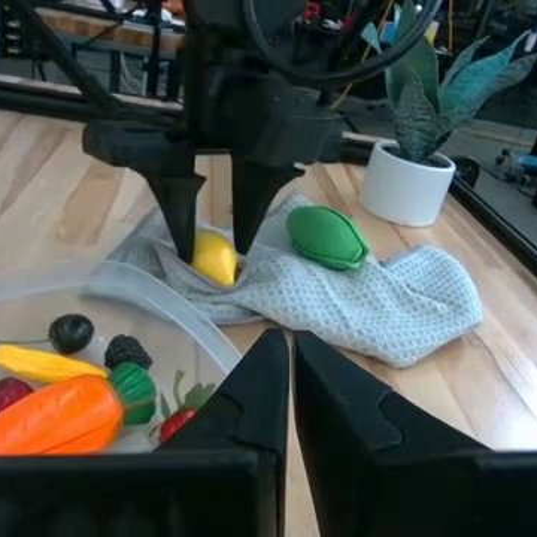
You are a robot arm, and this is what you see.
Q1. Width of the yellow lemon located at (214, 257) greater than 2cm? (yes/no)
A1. yes

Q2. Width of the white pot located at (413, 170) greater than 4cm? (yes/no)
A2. yes

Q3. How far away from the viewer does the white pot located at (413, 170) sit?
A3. I'd say 54.5cm.

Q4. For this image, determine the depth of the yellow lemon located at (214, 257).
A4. 37.1cm, roughly.

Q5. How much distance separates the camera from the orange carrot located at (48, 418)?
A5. 19.6cm.

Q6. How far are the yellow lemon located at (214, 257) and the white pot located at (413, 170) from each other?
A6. About 29.1cm apart.

